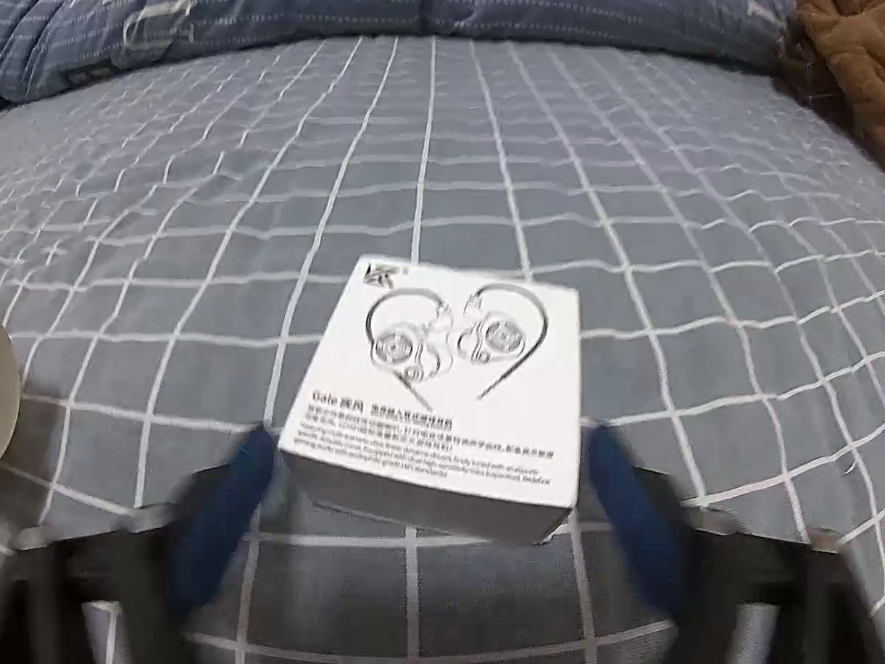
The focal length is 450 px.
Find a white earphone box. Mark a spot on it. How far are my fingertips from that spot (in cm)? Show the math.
Where the fingertips would meet: pixel (437, 436), depth ≈ 12.9 cm
White earphone box: pixel (437, 408), depth ≈ 10.5 cm
Ahead = object depth - fingertip depth = 10.5 - 12.9 = -2.4 cm
Right of the fingertips ≈ 0.0 cm
Down from the fingertips ≈ -1.4 cm
Distance = sqrt(ahead^2 + right^2 + down^2) = sqrt((-2.4)^2 + 0.0^2 + (-1.4)^2) = 2.8 cm
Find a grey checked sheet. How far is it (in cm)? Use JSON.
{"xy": [795, 346], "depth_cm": 16.4}
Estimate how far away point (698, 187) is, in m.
0.256
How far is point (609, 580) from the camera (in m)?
0.108
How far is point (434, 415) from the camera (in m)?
0.103
